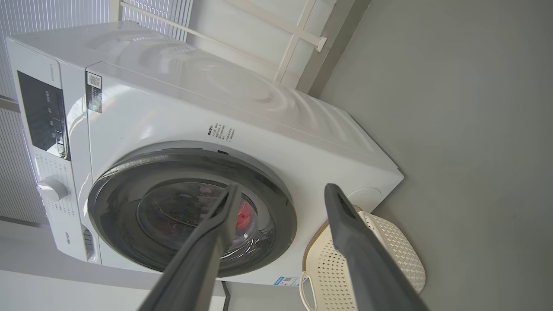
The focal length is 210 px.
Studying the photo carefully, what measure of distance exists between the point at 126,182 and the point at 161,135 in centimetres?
11.5

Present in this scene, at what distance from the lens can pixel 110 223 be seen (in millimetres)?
451

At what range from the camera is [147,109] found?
366mm

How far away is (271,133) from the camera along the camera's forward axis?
40.9 centimetres

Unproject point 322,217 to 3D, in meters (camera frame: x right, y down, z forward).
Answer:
(0.126, 0.166, 0.559)

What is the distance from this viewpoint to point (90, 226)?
518 millimetres

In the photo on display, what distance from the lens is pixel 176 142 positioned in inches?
15.84

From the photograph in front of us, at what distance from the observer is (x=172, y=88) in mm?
375

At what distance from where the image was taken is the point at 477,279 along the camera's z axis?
34.8 centimetres

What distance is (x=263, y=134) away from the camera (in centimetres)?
40.9

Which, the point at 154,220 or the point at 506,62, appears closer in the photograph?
the point at 506,62

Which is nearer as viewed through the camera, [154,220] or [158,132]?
[158,132]

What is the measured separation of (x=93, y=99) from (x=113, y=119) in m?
0.042

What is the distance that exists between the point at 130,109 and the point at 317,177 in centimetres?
38.9

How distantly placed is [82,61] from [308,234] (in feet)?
2.028

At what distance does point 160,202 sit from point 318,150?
411mm

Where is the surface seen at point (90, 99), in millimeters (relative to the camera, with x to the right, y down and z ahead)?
(-311, -95, 348)

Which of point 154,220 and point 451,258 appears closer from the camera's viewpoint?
point 451,258

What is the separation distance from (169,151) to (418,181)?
56.3 cm

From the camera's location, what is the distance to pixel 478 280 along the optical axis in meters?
0.345

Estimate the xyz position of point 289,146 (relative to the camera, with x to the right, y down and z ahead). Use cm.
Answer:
(3.1, -1.7, 42.8)
